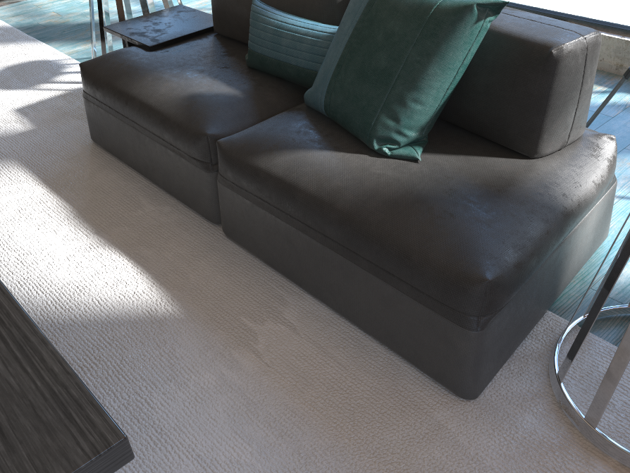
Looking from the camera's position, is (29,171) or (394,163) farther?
(29,171)

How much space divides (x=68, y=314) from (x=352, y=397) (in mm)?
891

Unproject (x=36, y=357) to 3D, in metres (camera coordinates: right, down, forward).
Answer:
(-0.58, 0.25, 1.29)

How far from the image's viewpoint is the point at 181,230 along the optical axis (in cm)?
218

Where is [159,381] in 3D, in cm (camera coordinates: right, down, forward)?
(-40, 38, 161)

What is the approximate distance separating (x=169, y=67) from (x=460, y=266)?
1.50 metres

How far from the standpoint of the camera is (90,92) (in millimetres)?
2536

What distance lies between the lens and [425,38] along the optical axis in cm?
164

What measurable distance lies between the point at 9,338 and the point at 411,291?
91 cm

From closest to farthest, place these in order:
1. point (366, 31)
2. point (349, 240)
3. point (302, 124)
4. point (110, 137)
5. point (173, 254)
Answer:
point (349, 240) < point (366, 31) < point (302, 124) < point (173, 254) < point (110, 137)

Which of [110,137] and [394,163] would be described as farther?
[110,137]

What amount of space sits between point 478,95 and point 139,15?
3234 mm

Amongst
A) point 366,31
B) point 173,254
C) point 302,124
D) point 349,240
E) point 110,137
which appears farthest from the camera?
point 110,137

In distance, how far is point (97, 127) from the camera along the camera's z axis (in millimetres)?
2637

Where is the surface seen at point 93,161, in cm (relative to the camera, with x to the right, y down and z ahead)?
(-93, -31, 262)

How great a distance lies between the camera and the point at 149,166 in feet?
7.85

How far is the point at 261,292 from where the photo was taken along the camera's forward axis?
188 centimetres

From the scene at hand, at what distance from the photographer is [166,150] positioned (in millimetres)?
2227

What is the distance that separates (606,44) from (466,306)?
7.32 feet

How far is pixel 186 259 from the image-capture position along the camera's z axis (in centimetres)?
203

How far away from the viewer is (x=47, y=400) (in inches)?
47.1

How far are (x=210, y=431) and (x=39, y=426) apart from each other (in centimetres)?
44

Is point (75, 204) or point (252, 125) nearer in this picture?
point (252, 125)
